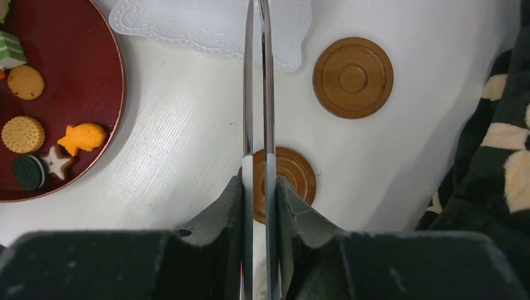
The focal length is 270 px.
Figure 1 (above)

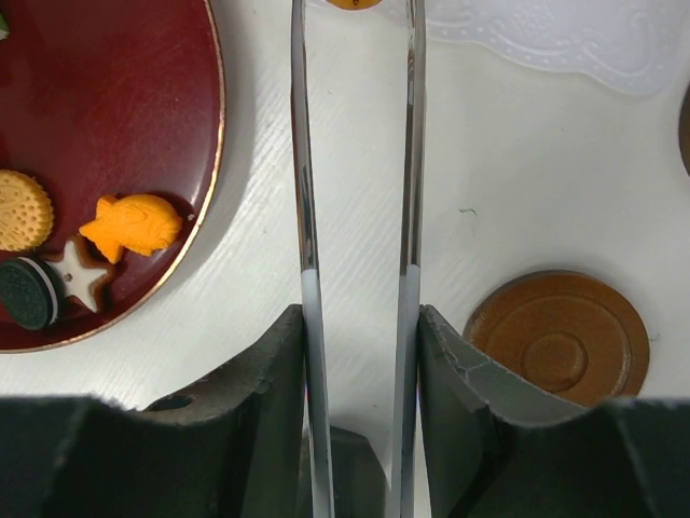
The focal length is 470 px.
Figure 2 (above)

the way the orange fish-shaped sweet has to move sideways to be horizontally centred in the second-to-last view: right.
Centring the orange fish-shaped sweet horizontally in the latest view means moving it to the right.
